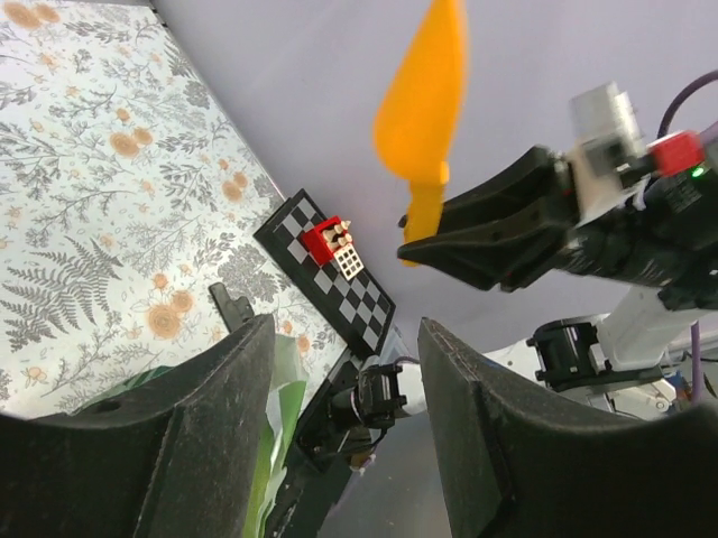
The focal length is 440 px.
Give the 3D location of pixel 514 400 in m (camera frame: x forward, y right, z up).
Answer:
(0.077, 0.029, -0.022)

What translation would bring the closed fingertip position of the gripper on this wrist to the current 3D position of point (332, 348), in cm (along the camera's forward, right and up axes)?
(63.8, -3.0, -11.6)

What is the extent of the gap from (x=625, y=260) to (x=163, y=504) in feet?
1.119

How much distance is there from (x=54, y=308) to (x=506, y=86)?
2.215 ft

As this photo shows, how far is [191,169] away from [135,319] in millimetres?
280

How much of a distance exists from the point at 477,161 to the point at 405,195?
14.3 centimetres

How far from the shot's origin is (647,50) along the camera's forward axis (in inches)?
23.09

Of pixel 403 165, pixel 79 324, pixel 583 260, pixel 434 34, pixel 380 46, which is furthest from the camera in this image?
pixel 380 46

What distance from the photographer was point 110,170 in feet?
1.932

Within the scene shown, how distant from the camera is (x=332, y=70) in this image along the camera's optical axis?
0.761 meters

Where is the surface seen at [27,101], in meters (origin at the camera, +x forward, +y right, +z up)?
(0.539, -0.400, 0.213)

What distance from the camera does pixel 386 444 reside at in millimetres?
793

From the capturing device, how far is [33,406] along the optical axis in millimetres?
419

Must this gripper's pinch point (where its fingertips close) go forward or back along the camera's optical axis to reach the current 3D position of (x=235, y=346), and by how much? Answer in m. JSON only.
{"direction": "back", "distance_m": 0.040}

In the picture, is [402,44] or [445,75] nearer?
[445,75]

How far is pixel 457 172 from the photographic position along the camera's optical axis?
75.3 cm

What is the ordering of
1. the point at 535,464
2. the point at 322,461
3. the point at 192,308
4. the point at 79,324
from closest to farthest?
the point at 535,464, the point at 79,324, the point at 192,308, the point at 322,461

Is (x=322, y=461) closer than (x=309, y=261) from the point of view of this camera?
Yes

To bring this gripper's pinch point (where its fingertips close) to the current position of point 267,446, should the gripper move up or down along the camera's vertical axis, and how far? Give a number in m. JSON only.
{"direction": "down", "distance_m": 0.080}

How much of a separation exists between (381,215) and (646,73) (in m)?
0.459

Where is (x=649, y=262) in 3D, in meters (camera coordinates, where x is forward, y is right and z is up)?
(0.316, 0.217, 0.007)

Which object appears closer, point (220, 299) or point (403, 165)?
point (403, 165)

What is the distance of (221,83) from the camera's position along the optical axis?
847 millimetres

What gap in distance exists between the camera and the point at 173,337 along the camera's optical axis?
1.841 ft

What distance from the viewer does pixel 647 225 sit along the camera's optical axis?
0.988 feet

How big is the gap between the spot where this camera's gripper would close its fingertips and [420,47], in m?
0.142

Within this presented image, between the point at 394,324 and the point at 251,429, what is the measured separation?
857 millimetres
